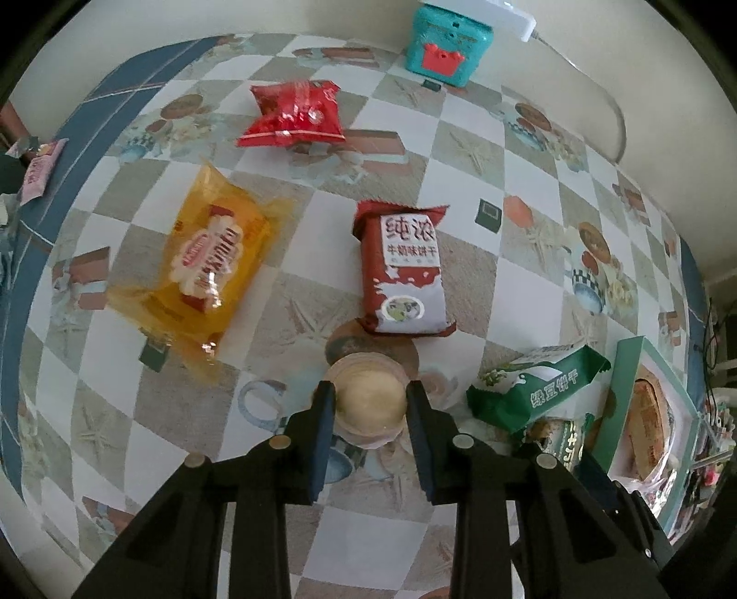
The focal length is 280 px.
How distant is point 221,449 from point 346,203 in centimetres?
16.7

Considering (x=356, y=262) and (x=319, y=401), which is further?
(x=356, y=262)

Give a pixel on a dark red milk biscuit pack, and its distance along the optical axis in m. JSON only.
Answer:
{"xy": [402, 267], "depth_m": 0.141}

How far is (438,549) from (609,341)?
0.219 metres

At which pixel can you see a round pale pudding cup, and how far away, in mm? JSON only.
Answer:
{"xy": [370, 399], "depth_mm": 109}

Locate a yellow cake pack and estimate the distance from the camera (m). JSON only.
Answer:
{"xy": [203, 263], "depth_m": 0.109}

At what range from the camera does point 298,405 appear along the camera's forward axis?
14.3 centimetres

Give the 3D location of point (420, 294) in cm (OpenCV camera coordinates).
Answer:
(2.7, -1.1, 13.9)

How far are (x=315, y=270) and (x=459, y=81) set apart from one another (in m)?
0.267

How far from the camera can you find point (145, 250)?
146mm

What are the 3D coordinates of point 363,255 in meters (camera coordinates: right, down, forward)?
(-0.002, -0.032, 0.146)

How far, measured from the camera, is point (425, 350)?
15.9 centimetres

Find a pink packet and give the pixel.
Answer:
(39, 168)

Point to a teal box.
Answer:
(449, 55)

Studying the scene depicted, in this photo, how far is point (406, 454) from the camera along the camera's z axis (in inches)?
5.70

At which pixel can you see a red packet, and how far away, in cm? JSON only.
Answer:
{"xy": [293, 113], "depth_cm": 14.1}

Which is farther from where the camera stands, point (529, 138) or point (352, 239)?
point (529, 138)

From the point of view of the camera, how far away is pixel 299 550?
123mm

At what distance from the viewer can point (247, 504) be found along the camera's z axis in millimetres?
50

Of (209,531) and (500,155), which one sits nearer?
(209,531)

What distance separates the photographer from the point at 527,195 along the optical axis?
19.7cm

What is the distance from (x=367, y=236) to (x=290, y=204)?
0.061 meters

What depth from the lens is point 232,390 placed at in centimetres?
13.9
